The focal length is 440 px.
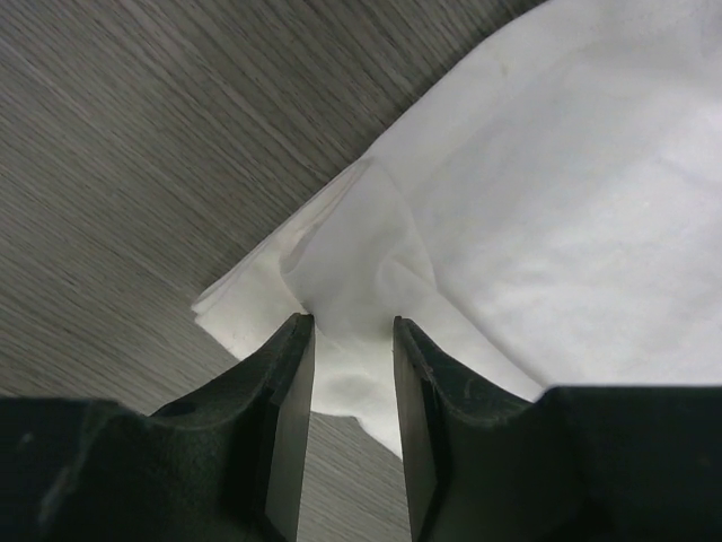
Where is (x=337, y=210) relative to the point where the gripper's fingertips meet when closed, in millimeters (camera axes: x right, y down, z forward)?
(-5, -40, 3)

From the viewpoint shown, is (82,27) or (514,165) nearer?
(82,27)

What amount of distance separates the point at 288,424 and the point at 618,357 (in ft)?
0.541

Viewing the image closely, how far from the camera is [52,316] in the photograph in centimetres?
16.1

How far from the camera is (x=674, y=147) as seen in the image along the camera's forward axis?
0.155 meters

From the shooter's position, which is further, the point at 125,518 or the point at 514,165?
the point at 514,165

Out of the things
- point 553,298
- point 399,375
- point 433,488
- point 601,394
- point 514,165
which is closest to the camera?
point 601,394

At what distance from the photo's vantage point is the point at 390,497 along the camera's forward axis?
220 millimetres

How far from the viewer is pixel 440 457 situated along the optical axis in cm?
6.6

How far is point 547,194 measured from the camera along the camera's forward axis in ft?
0.520

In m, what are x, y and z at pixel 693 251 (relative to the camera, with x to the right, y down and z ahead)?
(0.132, -0.009, 0.174)

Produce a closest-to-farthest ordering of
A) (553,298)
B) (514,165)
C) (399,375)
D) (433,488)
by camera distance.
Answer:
(433,488)
(399,375)
(514,165)
(553,298)

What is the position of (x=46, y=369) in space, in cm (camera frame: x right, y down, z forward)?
(-12.3, 3.7, 17.0)

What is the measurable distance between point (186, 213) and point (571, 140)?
0.438 feet

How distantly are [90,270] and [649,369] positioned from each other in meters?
0.235

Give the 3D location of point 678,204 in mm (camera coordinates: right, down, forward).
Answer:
(119, -26, 165)

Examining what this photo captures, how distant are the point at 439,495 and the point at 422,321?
0.109 metres

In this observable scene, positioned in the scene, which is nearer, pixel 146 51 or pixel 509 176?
pixel 146 51

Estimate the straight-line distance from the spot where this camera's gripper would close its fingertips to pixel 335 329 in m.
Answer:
0.026

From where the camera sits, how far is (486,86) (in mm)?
139

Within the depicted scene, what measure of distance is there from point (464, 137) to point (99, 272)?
13.5 centimetres

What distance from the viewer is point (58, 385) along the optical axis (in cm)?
17.4

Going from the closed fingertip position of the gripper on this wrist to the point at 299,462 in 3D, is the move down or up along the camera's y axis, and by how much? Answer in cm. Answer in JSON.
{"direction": "down", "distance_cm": 2.9}

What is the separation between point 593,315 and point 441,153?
0.320 feet

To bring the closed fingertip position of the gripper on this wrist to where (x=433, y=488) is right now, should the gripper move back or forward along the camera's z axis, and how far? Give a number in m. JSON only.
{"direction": "back", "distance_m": 0.079}

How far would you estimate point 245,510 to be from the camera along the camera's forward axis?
0.066 meters

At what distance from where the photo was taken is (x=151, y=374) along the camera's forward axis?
0.176 metres
